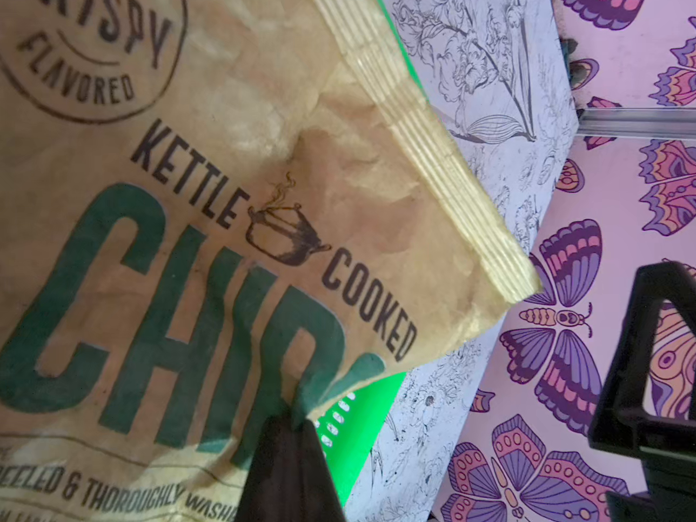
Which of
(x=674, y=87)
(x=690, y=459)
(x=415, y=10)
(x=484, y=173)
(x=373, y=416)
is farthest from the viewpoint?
(x=674, y=87)

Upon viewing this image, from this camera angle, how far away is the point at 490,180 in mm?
490

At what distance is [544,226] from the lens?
2.417 feet

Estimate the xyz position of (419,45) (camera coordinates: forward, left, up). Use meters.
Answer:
(0.310, -0.058, 0.172)

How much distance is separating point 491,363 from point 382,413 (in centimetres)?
55.2

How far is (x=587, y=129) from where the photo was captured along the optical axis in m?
0.73

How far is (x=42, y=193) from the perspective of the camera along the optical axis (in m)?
0.07

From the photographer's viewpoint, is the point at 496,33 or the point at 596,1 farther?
the point at 596,1

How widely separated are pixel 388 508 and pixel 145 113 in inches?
22.76

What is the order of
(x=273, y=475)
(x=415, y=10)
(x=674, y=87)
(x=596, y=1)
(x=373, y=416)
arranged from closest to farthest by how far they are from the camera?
(x=273, y=475), (x=373, y=416), (x=415, y=10), (x=596, y=1), (x=674, y=87)

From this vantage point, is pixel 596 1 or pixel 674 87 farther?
pixel 674 87

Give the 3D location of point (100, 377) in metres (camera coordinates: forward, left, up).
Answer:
(0.088, 0.065, -0.029)

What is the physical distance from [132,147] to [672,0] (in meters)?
0.66

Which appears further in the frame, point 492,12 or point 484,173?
point 484,173

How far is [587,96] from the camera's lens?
68.1cm

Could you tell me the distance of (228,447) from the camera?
0.321ft

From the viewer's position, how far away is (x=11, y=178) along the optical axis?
67mm

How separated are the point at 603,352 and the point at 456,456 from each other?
289mm

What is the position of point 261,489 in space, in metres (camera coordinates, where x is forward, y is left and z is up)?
(0.070, 0.017, -0.040)

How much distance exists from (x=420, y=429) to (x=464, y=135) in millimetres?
367

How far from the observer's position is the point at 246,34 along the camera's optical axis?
0.08m

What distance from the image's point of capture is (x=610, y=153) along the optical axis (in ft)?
2.33

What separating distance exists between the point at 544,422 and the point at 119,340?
2.345ft
